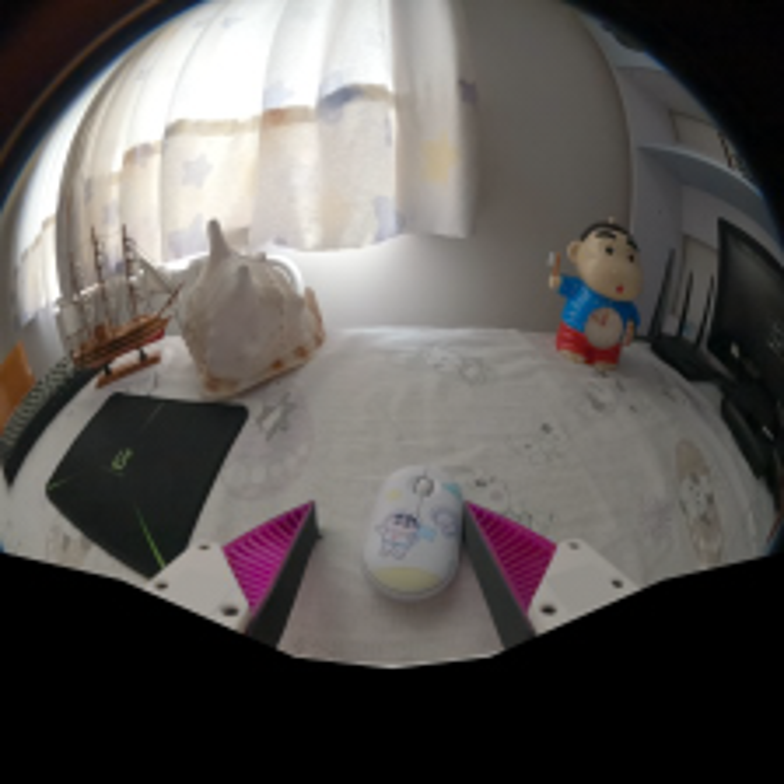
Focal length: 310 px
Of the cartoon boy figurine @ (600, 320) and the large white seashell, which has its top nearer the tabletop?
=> The large white seashell
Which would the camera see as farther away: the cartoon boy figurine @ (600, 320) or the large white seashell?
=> The cartoon boy figurine
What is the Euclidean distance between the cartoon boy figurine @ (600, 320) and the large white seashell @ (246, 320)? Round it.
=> 46 centimetres
